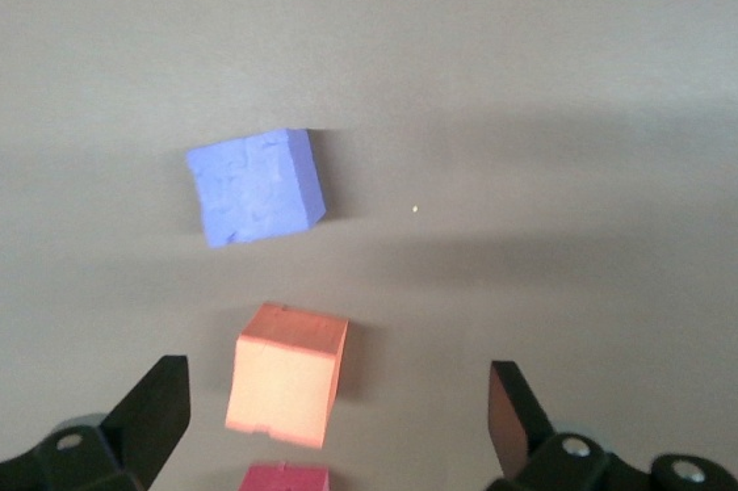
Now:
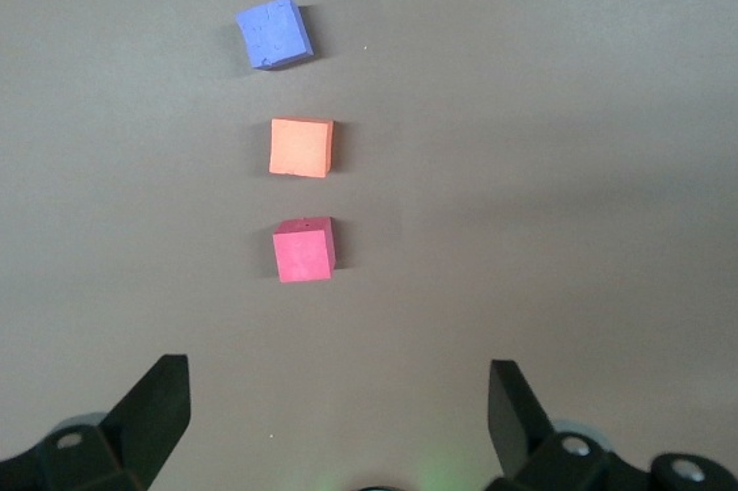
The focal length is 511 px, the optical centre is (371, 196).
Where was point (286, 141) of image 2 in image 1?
[260, 378]
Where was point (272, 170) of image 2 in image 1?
[232, 419]
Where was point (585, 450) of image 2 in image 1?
on the gripper
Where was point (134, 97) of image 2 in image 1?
[27, 246]
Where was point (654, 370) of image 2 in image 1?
out of view
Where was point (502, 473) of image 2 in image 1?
on the gripper
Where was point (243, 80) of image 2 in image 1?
[204, 239]
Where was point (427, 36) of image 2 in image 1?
[523, 200]
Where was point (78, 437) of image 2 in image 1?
on the gripper
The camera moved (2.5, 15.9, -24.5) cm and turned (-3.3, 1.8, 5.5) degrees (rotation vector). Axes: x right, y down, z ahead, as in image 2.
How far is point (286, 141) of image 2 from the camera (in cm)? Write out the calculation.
In image 1: (260, 378)
Lens distortion: small
With the camera's turn undone = (260, 378) rotated by (3.3, -1.8, -5.5) degrees = (262, 357)
Disparity in y = 357 - 141 = 216 px
Pixels from centre = 357 - 196 = 161 px
Depth = (focal length * move down - pixels from centre * move ahead) / disparity = (511 * 15.9 - 161 * (-24.5)) / 216 = (8124.9 - (-3944.5)) / 216 = 12069.4 / 216 = 55.9 cm
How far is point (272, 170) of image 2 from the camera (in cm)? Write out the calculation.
In image 1: (232, 419)
Lens distortion: small
With the camera's turn undone = (232, 419) rotated by (3.3, -1.8, -5.5) degrees = (239, 399)
Disparity in y = 399 - 170 = 229 px
Pixels from centre = 399 - 196 = 203 px
Depth = (focal length * move down - pixels from centre * move ahead) / disparity = (511 * 15.9 - 203 * (-24.5)) / 229 = (8124.9 - (-4973.5)) / 229 = 13098.4 / 229 = 57.2 cm
